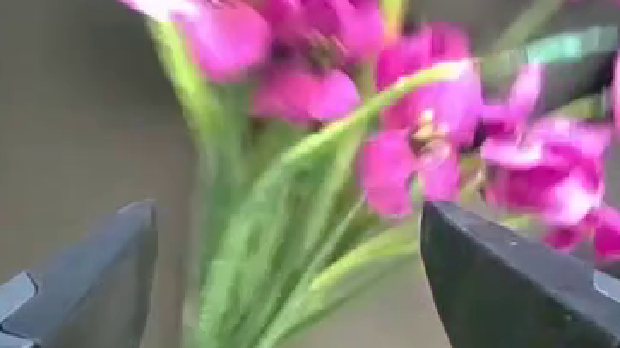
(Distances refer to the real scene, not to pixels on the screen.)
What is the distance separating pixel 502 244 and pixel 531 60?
85mm

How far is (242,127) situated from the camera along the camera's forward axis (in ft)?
0.463

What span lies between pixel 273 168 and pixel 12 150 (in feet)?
0.270

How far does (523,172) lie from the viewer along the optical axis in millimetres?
135

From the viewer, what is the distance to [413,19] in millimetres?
150

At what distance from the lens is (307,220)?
0.500 ft

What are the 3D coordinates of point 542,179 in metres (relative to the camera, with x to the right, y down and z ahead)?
(0.053, 0.001, 0.134)

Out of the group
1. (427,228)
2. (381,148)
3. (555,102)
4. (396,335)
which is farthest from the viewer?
(396,335)

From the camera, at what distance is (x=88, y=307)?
69 millimetres

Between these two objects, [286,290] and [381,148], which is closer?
[381,148]

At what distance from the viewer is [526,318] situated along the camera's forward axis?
0.079 meters

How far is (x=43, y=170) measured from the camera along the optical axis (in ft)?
0.537

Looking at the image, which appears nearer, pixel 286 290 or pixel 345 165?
pixel 345 165

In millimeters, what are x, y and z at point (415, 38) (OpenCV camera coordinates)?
(24, -32, 133)

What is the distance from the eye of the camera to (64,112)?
15.7 cm

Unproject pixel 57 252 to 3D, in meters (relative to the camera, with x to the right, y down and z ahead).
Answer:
(-0.082, 0.026, 0.176)

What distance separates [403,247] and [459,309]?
0.075 metres

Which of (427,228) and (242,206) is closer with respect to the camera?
(427,228)

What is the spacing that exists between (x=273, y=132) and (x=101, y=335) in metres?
0.074

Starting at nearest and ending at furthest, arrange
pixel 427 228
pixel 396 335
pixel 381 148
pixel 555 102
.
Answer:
pixel 427 228 < pixel 381 148 < pixel 555 102 < pixel 396 335

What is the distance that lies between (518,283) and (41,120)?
0.136 metres

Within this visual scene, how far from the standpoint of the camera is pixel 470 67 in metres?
0.133

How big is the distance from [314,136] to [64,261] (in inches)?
2.82
